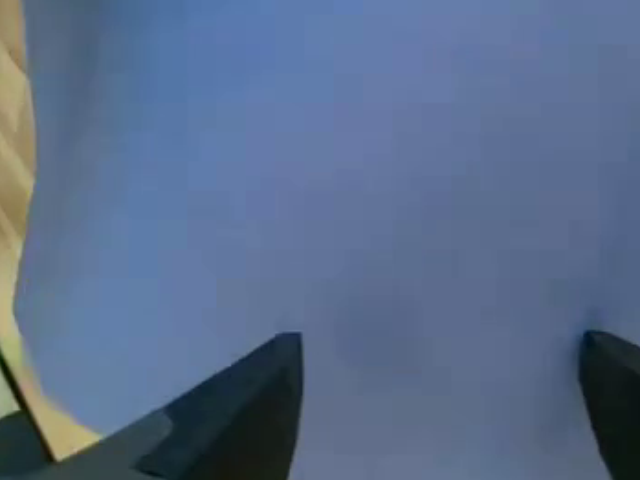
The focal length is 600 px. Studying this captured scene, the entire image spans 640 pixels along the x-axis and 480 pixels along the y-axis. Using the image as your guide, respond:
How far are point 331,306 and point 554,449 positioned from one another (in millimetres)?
72

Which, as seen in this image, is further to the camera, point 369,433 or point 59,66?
point 59,66

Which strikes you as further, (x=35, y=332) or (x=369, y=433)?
(x=35, y=332)

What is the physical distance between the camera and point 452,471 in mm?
145

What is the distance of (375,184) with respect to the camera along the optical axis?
152 mm

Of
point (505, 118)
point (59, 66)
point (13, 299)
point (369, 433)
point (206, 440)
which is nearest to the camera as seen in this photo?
point (206, 440)

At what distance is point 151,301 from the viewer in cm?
24.7

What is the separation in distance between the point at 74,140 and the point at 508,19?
0.705 feet

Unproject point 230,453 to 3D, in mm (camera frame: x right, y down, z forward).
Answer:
(-10, 25, 70)

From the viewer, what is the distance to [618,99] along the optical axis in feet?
0.345

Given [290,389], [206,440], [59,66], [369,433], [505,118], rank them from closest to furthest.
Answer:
[206,440]
[290,389]
[505,118]
[369,433]
[59,66]

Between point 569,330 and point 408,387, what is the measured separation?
0.049m

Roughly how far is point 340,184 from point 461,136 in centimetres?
4.0

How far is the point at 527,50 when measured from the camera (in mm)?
117

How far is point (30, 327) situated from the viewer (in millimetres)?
352

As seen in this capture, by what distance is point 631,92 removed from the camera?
0.339 feet

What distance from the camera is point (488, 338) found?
0.132 metres

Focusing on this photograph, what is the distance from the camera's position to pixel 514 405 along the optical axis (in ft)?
0.425

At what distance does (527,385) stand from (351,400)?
0.058 metres

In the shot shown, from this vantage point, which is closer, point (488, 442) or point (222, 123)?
point (488, 442)

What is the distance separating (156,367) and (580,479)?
0.179 m

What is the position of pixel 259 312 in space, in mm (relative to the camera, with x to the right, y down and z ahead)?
(-19, 23, 195)

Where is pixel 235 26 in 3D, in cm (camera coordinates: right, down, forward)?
(-2.5, -6.4, 18.5)
